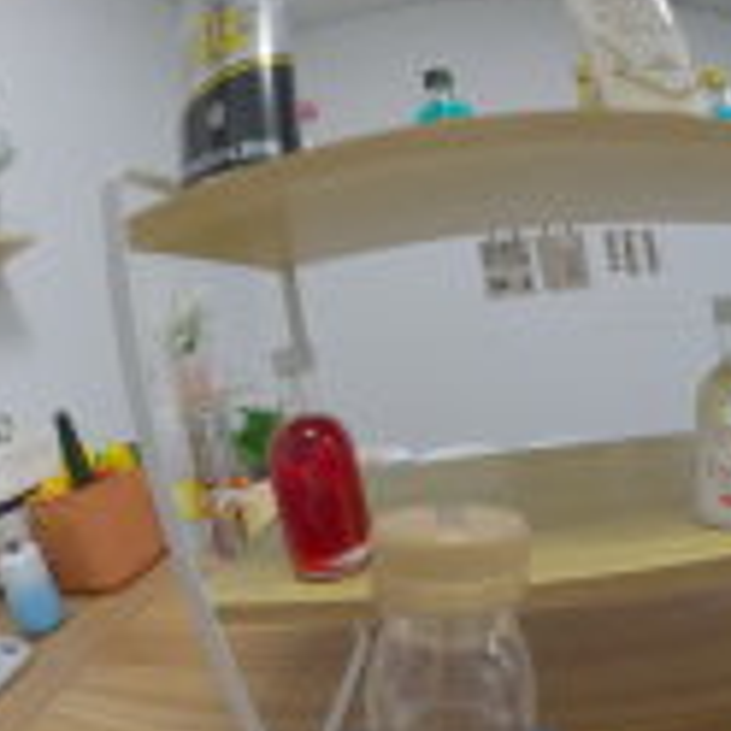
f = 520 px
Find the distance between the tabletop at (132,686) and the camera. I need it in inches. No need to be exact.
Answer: 15 inches.
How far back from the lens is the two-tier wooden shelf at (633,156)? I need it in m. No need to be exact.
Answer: 0.17 metres.
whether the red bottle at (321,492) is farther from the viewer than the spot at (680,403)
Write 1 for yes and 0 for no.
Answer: 0
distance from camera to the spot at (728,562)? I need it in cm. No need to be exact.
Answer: 15 centimetres.
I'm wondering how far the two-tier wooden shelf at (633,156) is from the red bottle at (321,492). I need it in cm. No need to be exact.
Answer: 19 centimetres.
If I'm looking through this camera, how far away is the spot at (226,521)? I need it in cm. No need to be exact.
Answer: 66 centimetres.
